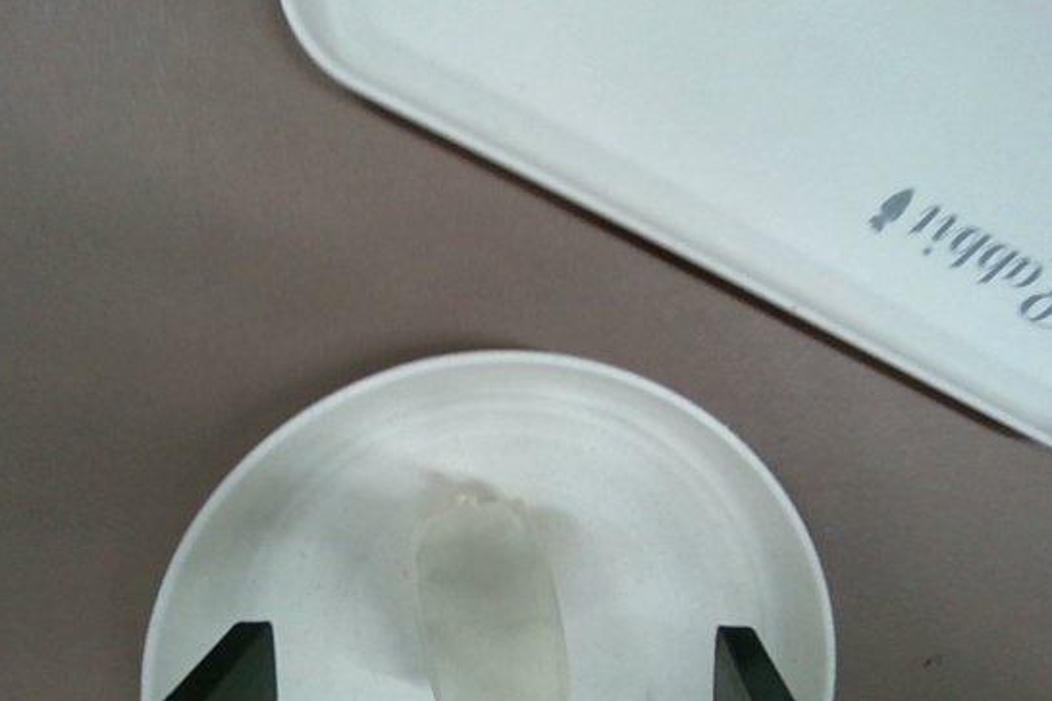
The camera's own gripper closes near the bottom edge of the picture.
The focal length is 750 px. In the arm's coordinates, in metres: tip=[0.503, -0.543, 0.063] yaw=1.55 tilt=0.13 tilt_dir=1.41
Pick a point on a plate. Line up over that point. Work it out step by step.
Plate: at (669, 495)
Spot straight below the gripper: (482, 578)
Offset right in the image ≈ 0.058 m
Offset up in the image ≈ 0.022 m
Image right, in the arm's axes = (cos(yaw), sin(yaw)) = (cos(1.55), sin(1.55)) = (0.021, 1.000)
Image up, in the arm's axes = (-sin(yaw), cos(yaw)) = (-1.000, 0.021)
Move = offset right × image right + offset up × image up = 0.058 × (0.021, 1.000) + 0.022 × (-1.000, 0.021) = (-0.021, 0.058) m
New position = tip + move = (0.503, -0.543) + (-0.021, 0.058) = (0.482, -0.485) m
Length of the move = √((-0.021)² + 0.058²) = 0.062 m
Lined up to begin with (within 0.02 m)? 0.062 ≥ 0.02, so no
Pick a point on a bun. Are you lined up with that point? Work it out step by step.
Bun: at (488, 621)
Spot straight below the gripper: (482, 578)
Offset right in the image ≈ 0.001 m
Offset up in the image ≈ -0.012 m
Image right, in the arm's axes = (cos(yaw), sin(yaw)) = (cos(1.55), sin(1.55)) = (0.021, 1.000)
Image up, in the arm's axes = (-sin(yaw), cos(yaw)) = (-1.000, 0.021)
Move = offset right × image right + offset up × image up = 0.001 × (0.021, 1.000) + (-0.012) × (-1.000, 0.021) = (0.012, 0.001) m
New position = tip + move = (0.503, -0.543) + (0.012, 0.001) = (0.515, -0.542) m
Length of the move = √(0.012² + 0.001²) = 0.012 m
Lined up (within 0.02 m)? 0.012 < 0.02, so yes
